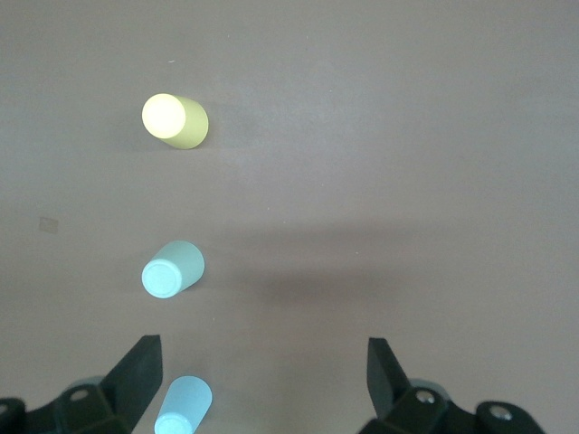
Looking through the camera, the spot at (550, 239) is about 0.542 meters away.
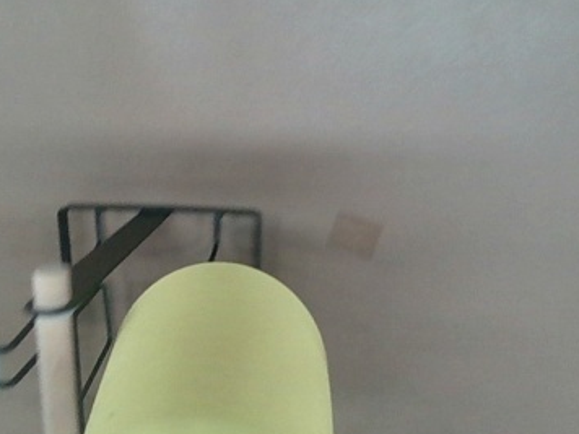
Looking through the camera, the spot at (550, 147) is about 0.381 meters away.
